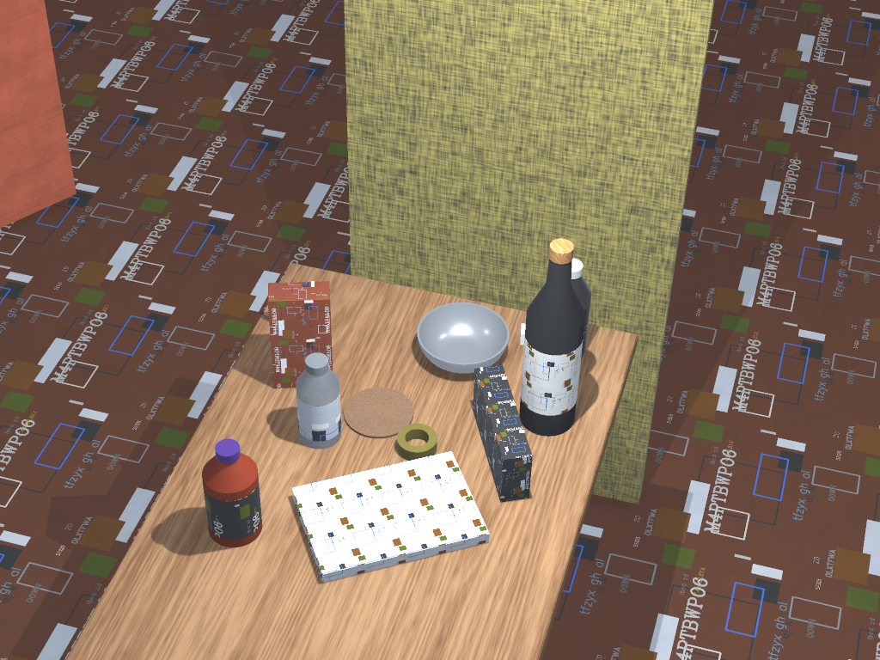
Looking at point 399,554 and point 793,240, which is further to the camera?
point 793,240

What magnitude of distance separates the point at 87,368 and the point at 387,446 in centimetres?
125.9

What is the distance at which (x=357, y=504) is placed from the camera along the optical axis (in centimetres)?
209.1

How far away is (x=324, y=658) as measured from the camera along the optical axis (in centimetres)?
193.4

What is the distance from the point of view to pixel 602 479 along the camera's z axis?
3.017 m

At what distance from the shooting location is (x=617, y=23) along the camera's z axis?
2.383 metres

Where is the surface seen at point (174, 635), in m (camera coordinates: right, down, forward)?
(-0.317, 0.365, 1.955)

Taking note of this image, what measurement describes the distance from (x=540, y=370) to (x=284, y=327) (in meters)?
0.351

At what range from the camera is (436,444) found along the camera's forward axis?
218.3 cm

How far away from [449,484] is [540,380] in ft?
0.594

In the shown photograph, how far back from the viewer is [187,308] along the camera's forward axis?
3.413 metres

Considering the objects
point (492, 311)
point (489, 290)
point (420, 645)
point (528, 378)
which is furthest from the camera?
point (489, 290)

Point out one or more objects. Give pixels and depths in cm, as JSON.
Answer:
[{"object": "bottle", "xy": [232, 496], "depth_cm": 199.3}]

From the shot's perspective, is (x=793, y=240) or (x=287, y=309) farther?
(x=793, y=240)

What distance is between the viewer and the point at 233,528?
203.3 cm

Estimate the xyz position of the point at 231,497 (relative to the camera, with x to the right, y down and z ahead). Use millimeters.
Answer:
(-254, 204, 1994)

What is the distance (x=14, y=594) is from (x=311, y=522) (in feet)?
3.278

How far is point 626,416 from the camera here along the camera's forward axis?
289.3cm
